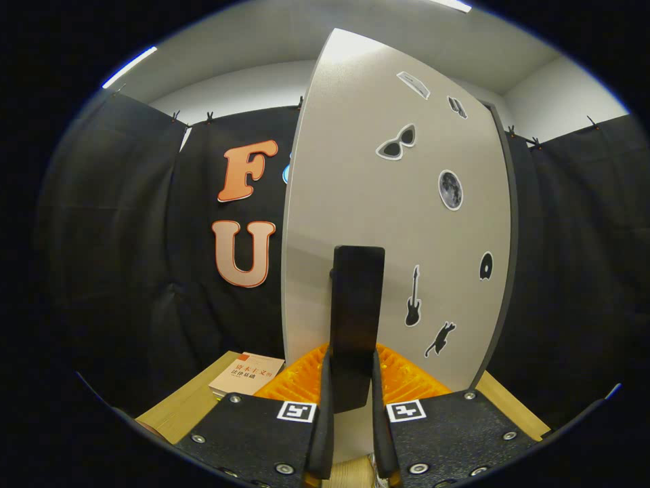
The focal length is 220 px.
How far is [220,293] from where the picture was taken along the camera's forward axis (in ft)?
1.853

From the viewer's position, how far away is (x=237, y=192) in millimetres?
559

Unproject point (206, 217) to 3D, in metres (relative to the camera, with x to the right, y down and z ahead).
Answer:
(-0.337, -0.087, 0.564)

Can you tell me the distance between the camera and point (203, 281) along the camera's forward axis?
1.858ft

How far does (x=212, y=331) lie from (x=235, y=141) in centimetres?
64.7

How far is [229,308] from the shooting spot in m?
0.564

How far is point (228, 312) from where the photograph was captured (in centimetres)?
56.4

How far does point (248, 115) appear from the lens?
1.817ft

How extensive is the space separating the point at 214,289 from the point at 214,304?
0.168 feet

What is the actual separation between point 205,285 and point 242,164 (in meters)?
0.404

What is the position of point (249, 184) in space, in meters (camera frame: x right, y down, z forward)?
(-0.206, -0.183, 0.557)

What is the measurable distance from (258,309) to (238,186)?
383 mm

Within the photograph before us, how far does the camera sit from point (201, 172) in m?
0.562

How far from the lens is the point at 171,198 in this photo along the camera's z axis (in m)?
0.566

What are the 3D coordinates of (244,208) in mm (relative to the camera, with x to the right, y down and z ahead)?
(-217, -109, 558)

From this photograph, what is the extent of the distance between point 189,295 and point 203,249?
0.573 ft

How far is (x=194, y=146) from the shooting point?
0.563 meters

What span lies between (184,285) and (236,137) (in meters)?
0.522
